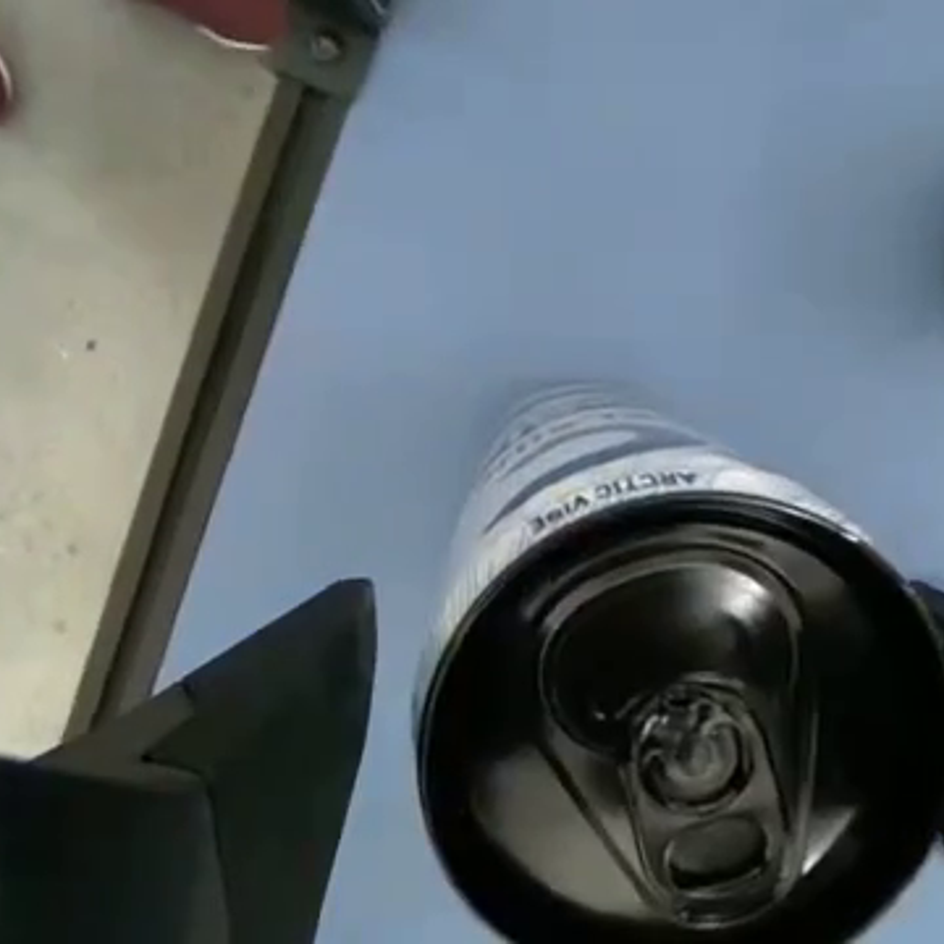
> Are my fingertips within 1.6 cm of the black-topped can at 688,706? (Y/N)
N.
